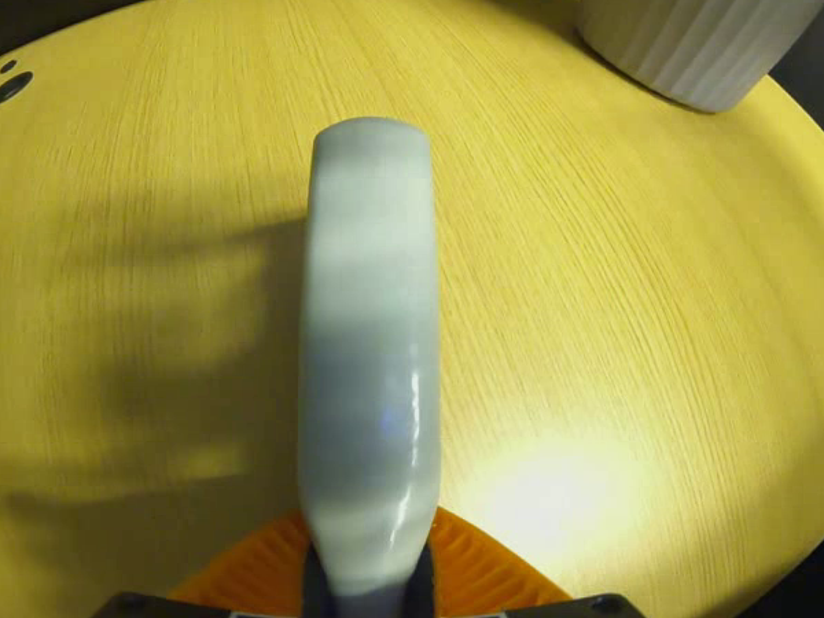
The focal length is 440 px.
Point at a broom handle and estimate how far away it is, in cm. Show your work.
Position in the image: (368, 355)
Edges: (298, 455), (440, 455)
Apparent size = 440 - 298 = 142 px
Actual size ≈ 3.6 cm
Distance = focal length · actual size / apparent size = 440 · 3.6 / 142 = 11.2 cm
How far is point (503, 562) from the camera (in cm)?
9.7
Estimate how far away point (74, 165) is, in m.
0.22
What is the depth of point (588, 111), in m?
0.24
